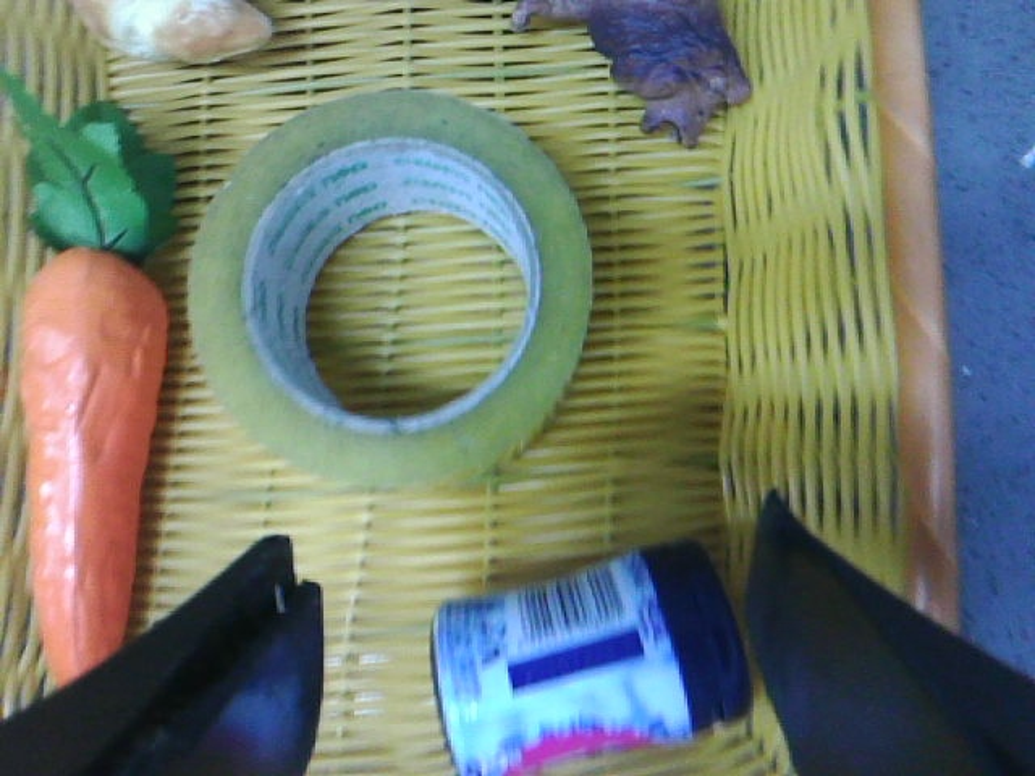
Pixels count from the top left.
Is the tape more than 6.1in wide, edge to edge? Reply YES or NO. NO.
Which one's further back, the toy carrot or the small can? The toy carrot is more distant.
